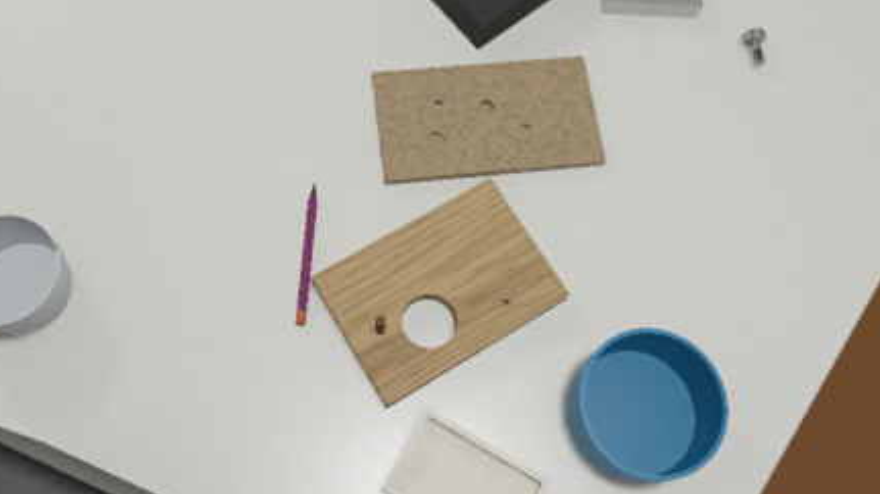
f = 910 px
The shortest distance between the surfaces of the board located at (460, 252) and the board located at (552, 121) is 0.8 cm.
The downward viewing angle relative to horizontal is 71°.
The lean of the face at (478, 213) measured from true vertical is 90°.
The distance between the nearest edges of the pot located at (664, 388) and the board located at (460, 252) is 4.6 cm.
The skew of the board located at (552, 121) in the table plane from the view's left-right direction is 8°.
